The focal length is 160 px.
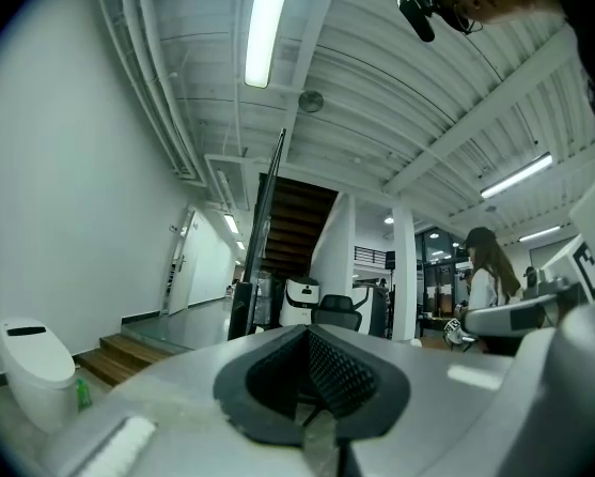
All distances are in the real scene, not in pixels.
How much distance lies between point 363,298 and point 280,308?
4.507 ft

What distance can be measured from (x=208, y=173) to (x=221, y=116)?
1101 mm

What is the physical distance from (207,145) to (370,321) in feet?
11.466

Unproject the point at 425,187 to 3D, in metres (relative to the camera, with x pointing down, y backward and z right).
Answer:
(-0.824, -2.132, 2.056)

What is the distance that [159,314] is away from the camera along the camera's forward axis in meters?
2.127

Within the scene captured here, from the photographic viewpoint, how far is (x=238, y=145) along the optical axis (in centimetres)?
173.0

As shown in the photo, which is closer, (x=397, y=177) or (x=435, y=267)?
(x=397, y=177)

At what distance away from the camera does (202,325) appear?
7.583ft

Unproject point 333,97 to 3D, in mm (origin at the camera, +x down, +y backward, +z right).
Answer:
(-1384, -1275, 352)

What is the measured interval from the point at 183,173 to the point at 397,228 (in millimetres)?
3471

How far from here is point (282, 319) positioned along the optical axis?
2.325 meters

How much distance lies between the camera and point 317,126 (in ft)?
5.295

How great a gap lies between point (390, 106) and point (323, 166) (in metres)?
1.103

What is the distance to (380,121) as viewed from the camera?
47.47 inches

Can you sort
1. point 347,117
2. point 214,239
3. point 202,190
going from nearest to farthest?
1. point 347,117
2. point 202,190
3. point 214,239

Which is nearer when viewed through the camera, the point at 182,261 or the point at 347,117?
the point at 347,117

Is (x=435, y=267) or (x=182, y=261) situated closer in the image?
(x=182, y=261)

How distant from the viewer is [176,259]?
2.691 meters

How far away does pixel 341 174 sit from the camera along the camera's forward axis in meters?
2.131

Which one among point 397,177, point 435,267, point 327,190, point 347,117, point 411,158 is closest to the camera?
point 347,117

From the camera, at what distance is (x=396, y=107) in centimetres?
118.8

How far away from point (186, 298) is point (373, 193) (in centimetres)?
420.8

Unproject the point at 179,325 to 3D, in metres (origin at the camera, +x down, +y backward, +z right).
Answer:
(1.394, -2.072, -1.889)
